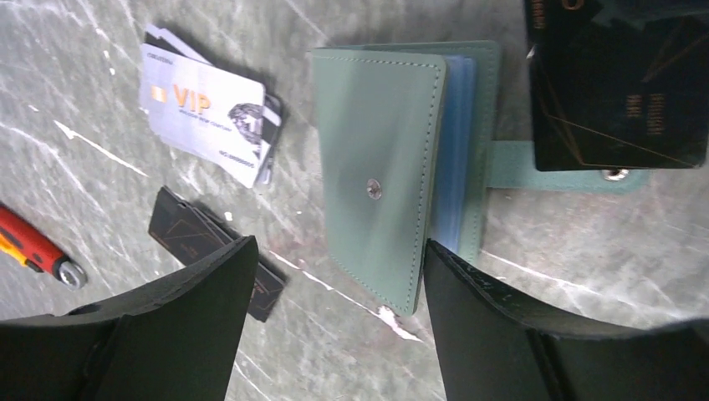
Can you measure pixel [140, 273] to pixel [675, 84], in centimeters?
39.2 centimeters

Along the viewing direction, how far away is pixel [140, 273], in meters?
0.337 meters

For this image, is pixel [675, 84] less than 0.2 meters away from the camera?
yes

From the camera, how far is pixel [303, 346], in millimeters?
279 millimeters

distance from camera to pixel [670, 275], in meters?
0.151 meters

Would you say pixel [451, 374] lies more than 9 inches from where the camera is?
no

